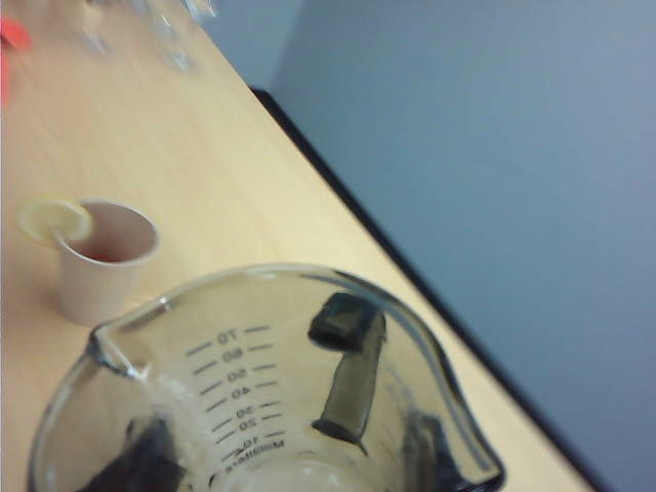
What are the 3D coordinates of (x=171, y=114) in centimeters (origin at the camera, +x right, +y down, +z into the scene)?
(-24.4, -19.6, 70.4)

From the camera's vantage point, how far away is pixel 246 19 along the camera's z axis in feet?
7.012

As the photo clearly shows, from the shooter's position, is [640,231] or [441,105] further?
[441,105]

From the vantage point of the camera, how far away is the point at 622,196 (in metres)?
1.129

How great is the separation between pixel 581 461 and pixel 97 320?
135.8 centimetres

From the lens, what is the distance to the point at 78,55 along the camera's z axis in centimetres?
68.7

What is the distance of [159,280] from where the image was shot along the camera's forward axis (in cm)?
47.9

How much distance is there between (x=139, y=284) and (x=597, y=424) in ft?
4.152

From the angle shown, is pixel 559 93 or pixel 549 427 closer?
pixel 559 93

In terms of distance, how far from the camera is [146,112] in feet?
2.210

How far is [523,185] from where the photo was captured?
132.8 centimetres

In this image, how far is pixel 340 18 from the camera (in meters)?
1.865

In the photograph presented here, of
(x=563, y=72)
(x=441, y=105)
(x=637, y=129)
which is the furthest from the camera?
(x=441, y=105)

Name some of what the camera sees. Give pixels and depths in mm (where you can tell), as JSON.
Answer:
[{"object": "tan paper cup", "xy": [104, 257]}, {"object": "lemon slice", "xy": [46, 217], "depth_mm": 340}]

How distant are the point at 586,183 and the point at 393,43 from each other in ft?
2.797

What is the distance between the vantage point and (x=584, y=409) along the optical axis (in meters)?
1.265

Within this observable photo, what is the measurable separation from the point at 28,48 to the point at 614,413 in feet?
4.786

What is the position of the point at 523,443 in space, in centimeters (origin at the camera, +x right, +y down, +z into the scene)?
(22.6, 23.7, 55.9)
